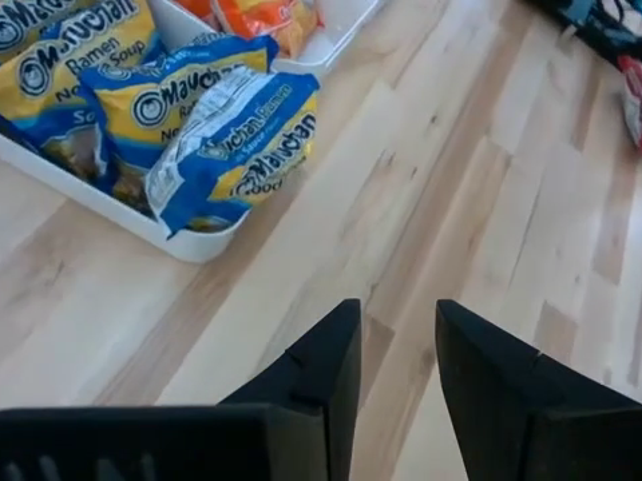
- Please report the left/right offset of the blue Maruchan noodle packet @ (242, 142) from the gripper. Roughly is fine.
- left: 79 mm
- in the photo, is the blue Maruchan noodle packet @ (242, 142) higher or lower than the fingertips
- higher
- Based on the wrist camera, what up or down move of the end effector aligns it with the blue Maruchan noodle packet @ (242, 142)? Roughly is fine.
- up: 25 mm
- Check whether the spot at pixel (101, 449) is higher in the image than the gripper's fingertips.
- no
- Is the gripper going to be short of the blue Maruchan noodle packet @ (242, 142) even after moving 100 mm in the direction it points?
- yes
